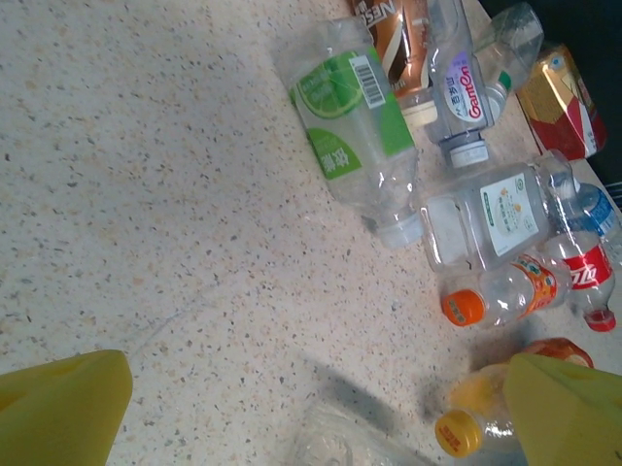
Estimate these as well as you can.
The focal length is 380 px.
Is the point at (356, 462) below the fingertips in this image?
Yes.

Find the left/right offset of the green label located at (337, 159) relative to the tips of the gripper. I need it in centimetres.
Looks like 1.4 centimetres right.

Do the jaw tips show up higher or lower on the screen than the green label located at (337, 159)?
In the photo, the jaw tips appear lower than the green label located at (337, 159).

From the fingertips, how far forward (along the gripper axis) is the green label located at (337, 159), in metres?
Close to 0.191 metres.

